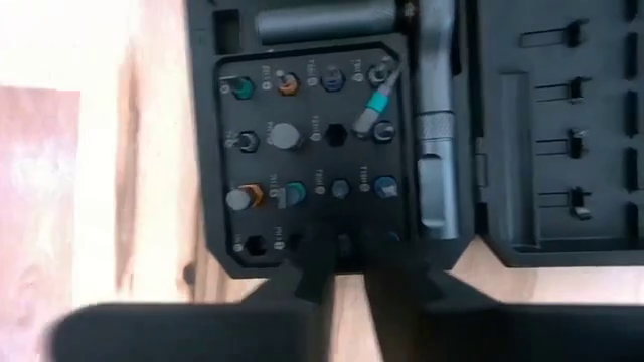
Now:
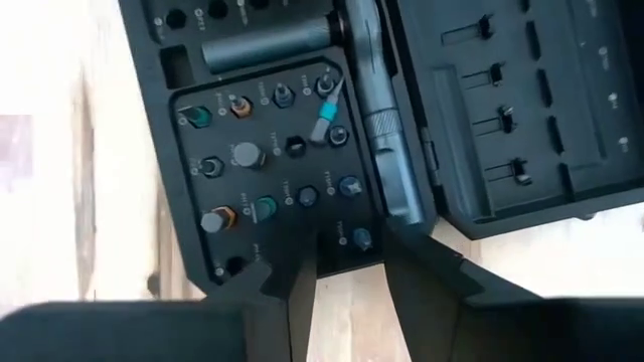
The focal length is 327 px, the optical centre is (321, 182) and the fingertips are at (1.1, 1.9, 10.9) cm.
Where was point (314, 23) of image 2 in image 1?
[379, 4]
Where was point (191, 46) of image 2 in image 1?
[245, 12]
